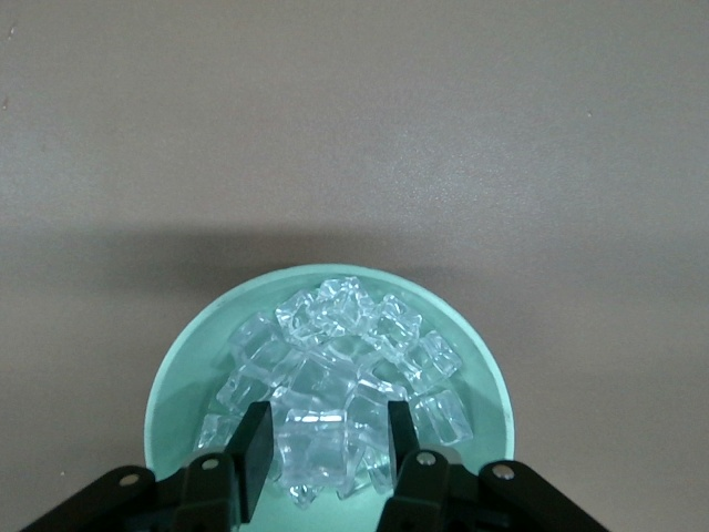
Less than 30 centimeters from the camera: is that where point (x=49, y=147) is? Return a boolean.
true
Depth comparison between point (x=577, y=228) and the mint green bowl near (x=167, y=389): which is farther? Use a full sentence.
Measured from the camera, the farther of point (x=577, y=228) and the mint green bowl near (x=167, y=389) is point (x=577, y=228).
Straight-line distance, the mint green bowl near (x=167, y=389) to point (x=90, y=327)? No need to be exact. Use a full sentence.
The mint green bowl near (x=167, y=389) and point (x=90, y=327) sit about 7 centimeters from each other.
